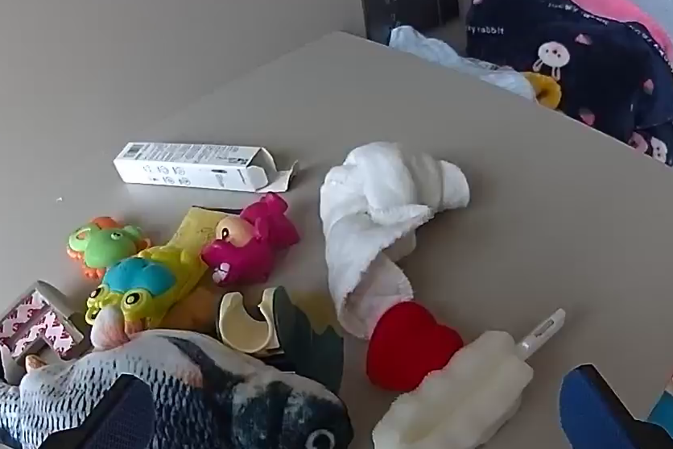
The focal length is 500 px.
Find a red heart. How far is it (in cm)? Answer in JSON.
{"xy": [412, 343], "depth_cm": 23.5}
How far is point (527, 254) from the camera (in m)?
0.292
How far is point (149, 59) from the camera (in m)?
0.443
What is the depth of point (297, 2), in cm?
51.8
